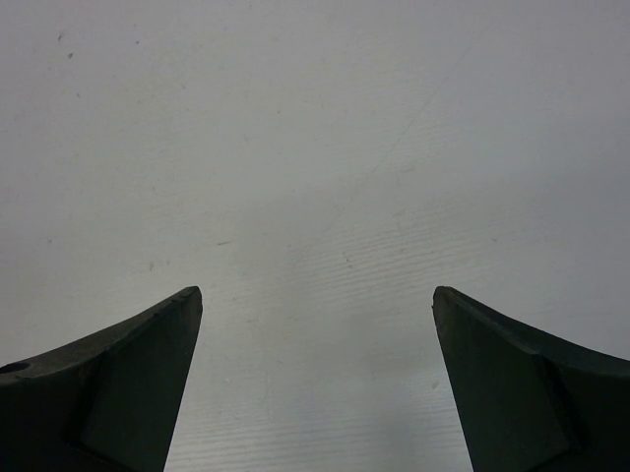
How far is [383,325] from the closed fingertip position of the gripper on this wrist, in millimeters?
121

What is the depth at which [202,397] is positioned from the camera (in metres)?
0.270

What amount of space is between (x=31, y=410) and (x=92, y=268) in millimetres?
283

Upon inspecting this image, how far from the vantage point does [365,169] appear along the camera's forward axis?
0.281 m

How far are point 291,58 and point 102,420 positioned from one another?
29.7cm

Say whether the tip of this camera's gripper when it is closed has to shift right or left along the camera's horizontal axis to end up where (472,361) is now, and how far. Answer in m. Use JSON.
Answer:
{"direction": "right", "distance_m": 0.045}

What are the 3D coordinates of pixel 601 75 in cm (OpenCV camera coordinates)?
(19.1, -11.4, 26.1)

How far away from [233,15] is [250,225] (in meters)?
0.191

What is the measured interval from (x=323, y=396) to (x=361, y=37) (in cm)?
27.0

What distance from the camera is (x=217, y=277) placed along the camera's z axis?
286 mm

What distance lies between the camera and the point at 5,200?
1.118 feet

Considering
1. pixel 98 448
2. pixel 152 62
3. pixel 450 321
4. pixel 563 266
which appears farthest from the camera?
pixel 152 62

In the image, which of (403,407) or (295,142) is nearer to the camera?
(403,407)

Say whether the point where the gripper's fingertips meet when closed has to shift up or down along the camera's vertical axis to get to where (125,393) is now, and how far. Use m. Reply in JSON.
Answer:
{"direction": "down", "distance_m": 0.018}

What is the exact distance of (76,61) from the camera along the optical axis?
35.8 cm

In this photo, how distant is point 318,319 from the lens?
0.871 feet

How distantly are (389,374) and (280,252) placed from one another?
0.367ft

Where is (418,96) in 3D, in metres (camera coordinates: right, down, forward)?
(0.071, -0.107, 0.284)

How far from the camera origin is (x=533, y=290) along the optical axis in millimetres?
243

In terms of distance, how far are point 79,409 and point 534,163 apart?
27.7 centimetres

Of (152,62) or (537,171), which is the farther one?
(152,62)

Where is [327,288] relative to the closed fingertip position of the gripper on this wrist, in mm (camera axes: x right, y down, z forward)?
(4, 14, 119)

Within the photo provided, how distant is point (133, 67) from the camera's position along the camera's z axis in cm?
34.3

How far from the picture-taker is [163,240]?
0.301 meters

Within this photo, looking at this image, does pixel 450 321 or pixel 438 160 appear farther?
pixel 438 160

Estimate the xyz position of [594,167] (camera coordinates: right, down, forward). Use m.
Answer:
(0.177, -0.049, 0.250)

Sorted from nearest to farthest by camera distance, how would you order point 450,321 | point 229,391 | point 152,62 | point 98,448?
point 98,448
point 450,321
point 229,391
point 152,62
